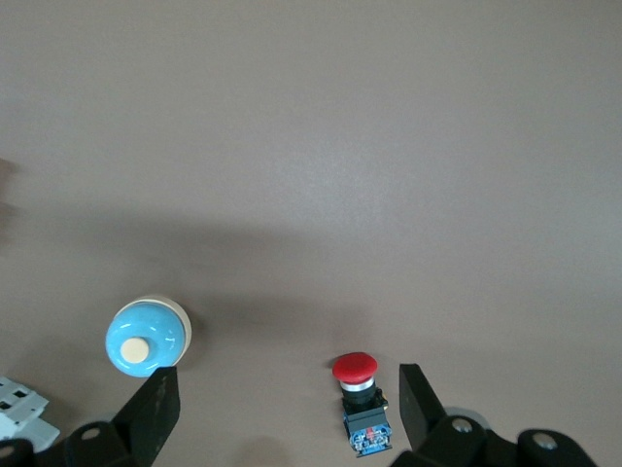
| the point at (131,427)–the red mushroom-head push button at (361,404) distance | 239 mm |
| the point at (267,25) to the point at (98,114) straight line | 155 mm |
| the red mushroom-head push button at (361,404) camera range | 316 mm |
